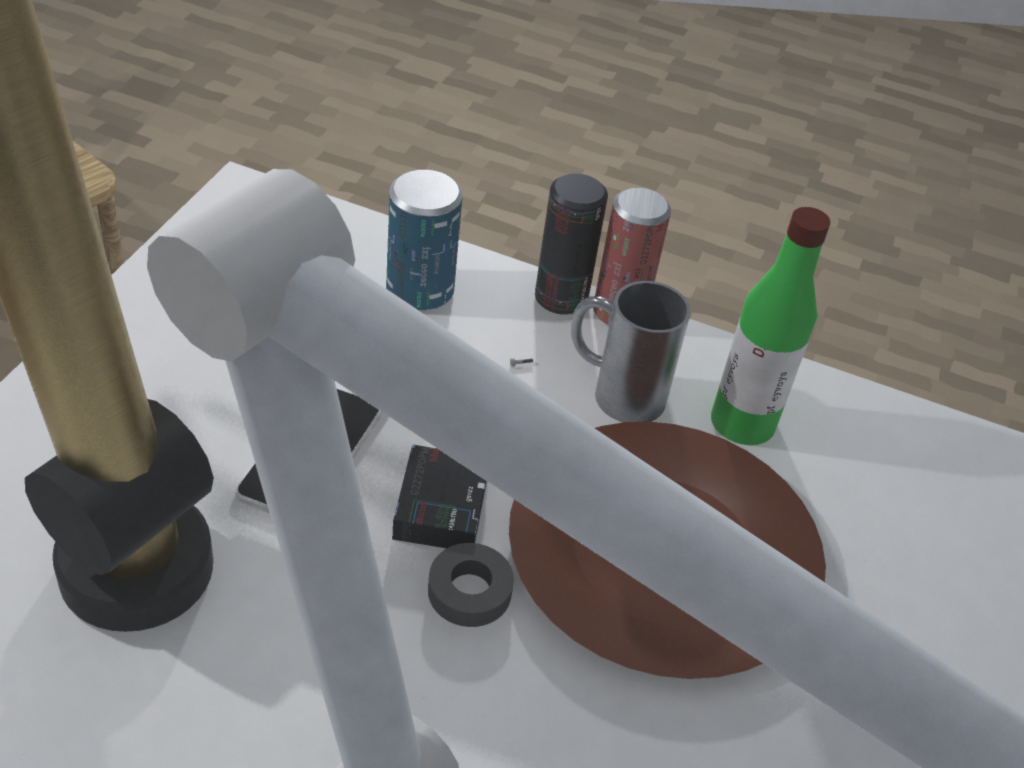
Input: how much deeper in the frame is the point at (128, 533) than the point at (254, 332)
Roughly is fine.
Output: 396 mm
Input: What distance separates the point at (57, 392) from the box at pixel (438, 500)? Roughly is fine.
Output: 325 mm
Input: In three-dimensional space, how far apart are the can at pixel (632, 242) and the point at (231, 31)? Roughly is fine.
Output: 2354 mm
Input: Can you tell if the can at pixel (632, 242) is more than 1400 mm away from the camera?
Output: No
